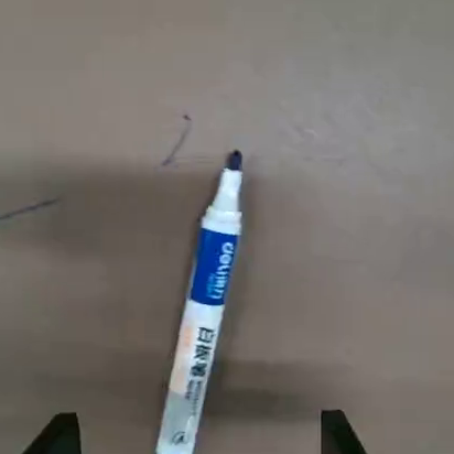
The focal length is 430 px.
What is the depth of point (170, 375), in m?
0.184
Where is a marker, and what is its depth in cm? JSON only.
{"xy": [198, 320], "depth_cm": 16.5}
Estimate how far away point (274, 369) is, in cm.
18.2
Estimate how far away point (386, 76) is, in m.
0.157
